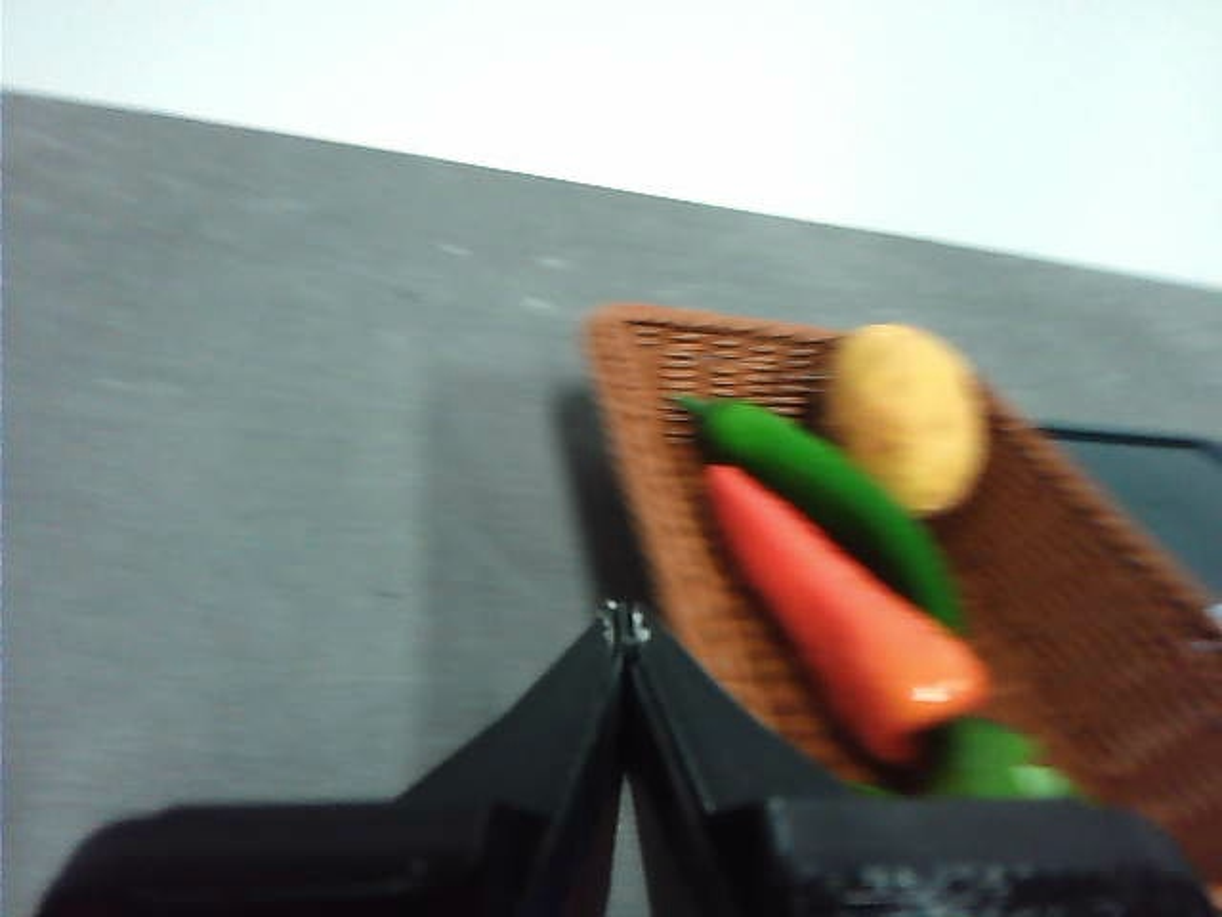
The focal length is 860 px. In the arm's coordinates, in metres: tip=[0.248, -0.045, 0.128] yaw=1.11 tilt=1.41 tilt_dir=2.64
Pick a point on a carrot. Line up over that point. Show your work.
Carrot: pixel (898, 677)
Where the gripper would land: below the image
Gap right in the image ≈ 0.097 m
Gap up in the image ≈ 0.083 m
Image right, in the arm's axes = (cos(yaw), sin(yaw)) = (cos(1.11), sin(1.11)) = (0.445, 0.896)
Image up, in the arm's axes = (-sin(yaw), cos(yaw)) = (-0.896, 0.445)
Move = gap right · image right + gap up · image up = 0.097 · (0.445, 0.896) + 0.083 · (-0.896, 0.445) = (-0.031, 0.124) m
Target = tip + move = (0.248, -0.045) + (-0.031, 0.124) = (0.217, 0.079) m
Distance to move = √((-0.031)² + 0.124²) = 0.128 m
Lined up before moving (within 0.02 m)? 0.128 ≥ 0.02, so no
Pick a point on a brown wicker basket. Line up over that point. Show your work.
Brown wicker basket: pixel (1093, 631)
Where the gripper would land: below the image
Gap right in the image ≈ 0.191 m
Gap up in the image ≈ 0.137 m
Image right, in the arm's axes = (cos(yaw), sin(yaw)) = (cos(1.11), sin(1.11)) = (0.445, 0.896)
Image up, in the arm's axes = (-sin(yaw), cos(yaw)) = (-0.896, 0.445)
Move = gap right · image right + gap up · image up = 0.191 · (0.445, 0.896) + 0.137 · (-0.896, 0.445) = (-0.038, 0.232) m
Target = tip + move = (0.248, -0.045) + (-0.038, 0.232) = (0.210, 0.187) m
Distance to move = √((-0.038)² + 0.232²) = 0.235 m
Lined up before moving (within 0.02 m)? 0.235 ≥ 0.02, so no
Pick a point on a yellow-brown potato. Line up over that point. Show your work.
Yellow-brown potato: pixel (905, 405)
Where the gripper would land: below the image
Gap right in the image ≈ 0.129 m
Gap up in the image ≈ 0.218 m
Image right, in the arm's axes = (cos(yaw), sin(yaw)) = (cos(1.11), sin(1.11)) = (0.445, 0.896)
Image up, in the arm's axes = (-sin(yaw), cos(yaw)) = (-0.896, 0.445)
Move = gap right · image right + gap up · image up = 0.129 · (0.445, 0.896) + 0.218 · (-0.896, 0.445) = (-0.138, 0.213) m
Target = tip + move = (0.248, -0.045) + (-0.138, 0.213) = (0.110, 0.168) m
Distance to move = √((-0.138)² + 0.213²) = 0.254 m
Lined up before moving (within 0.02 m)? 0.254 ≥ 0.02, so no
